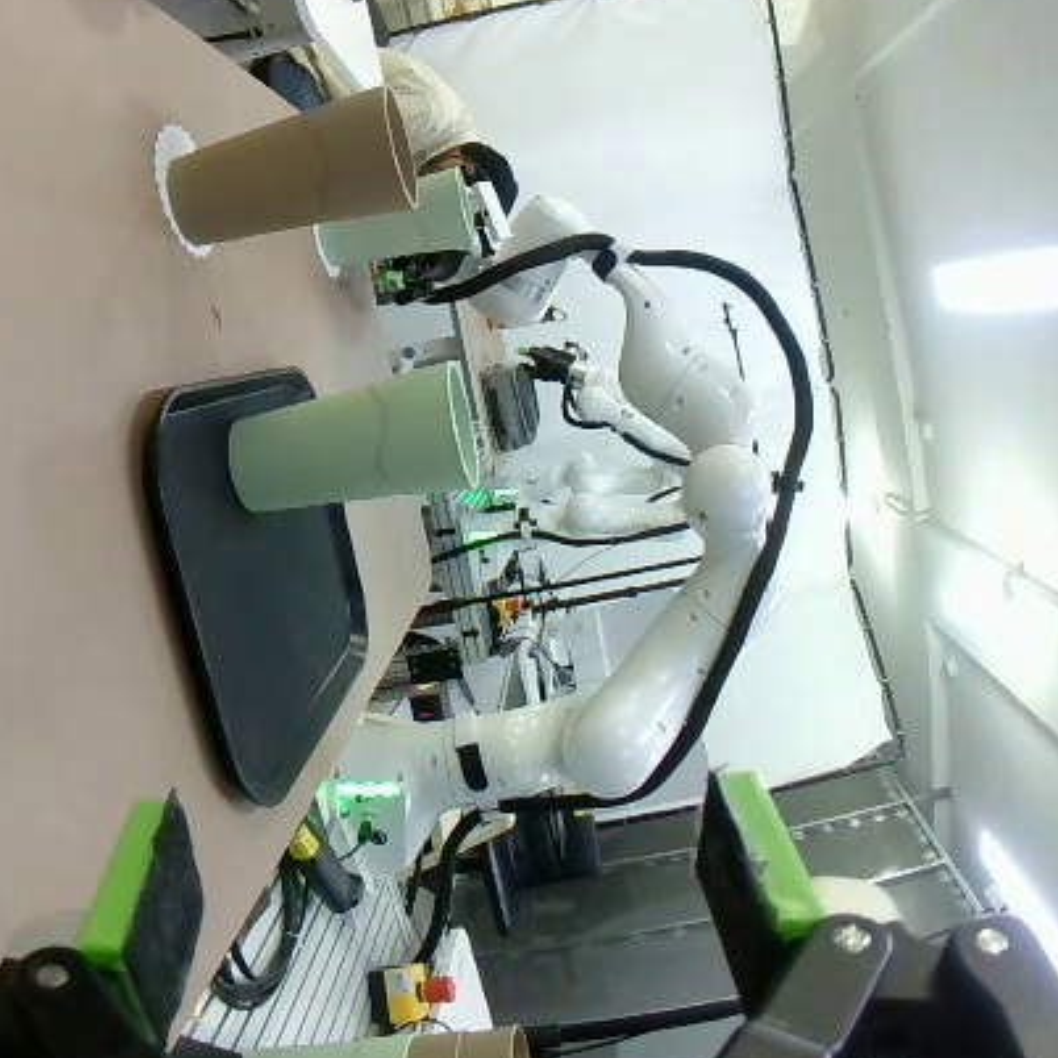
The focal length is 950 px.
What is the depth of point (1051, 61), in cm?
230.8
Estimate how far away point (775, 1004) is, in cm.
8.1
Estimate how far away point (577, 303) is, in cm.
356.2
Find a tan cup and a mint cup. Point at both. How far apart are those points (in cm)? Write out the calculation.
Tan cup: pixel (332, 161), depth ≈ 57.5 cm
Mint cup: pixel (398, 438), depth ≈ 59.9 cm
Offset in the image plane ≈ 17.9 cm
Depth offset = 59.9 - 57.5 = 2.4 cm
Total distance = √(offset in the image plane² + depth offset²) = √(17.9² + 2.4²) = 18.1 cm
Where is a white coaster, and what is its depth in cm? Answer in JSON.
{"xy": [175, 143], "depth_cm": 62.2}
